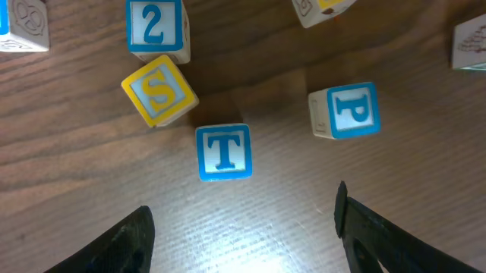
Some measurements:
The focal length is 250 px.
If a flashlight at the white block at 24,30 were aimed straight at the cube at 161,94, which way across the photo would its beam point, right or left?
Right.
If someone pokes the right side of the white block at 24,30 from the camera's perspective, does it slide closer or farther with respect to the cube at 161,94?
Farther.
